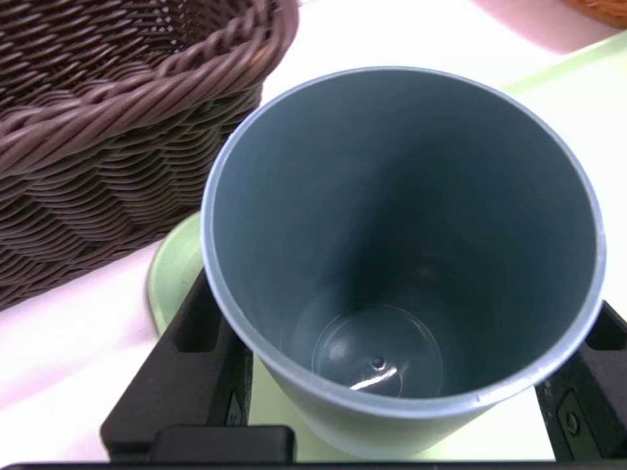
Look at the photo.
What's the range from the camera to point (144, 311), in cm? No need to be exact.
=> Roughly 19 centimeters
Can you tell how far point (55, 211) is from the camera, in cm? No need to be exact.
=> Roughly 16 centimeters
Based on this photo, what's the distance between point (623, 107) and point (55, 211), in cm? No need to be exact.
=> Roughly 29 centimeters
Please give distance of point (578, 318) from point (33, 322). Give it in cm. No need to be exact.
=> Roughly 21 centimeters
